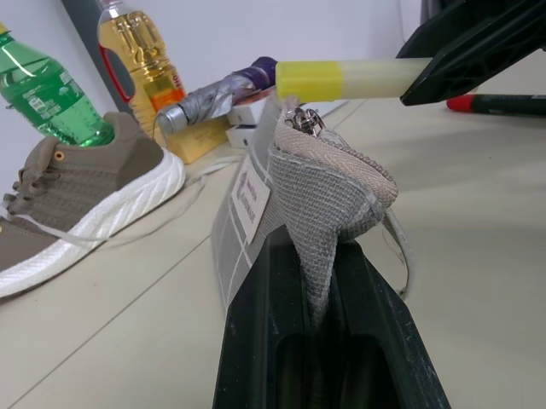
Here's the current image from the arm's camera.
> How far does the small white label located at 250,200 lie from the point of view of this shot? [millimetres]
149 mm
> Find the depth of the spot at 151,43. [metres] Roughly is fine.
0.53 m
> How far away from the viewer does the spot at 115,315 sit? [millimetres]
242 mm
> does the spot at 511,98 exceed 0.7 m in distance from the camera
No
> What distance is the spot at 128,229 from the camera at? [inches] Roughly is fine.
14 in
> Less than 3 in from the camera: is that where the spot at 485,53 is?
No
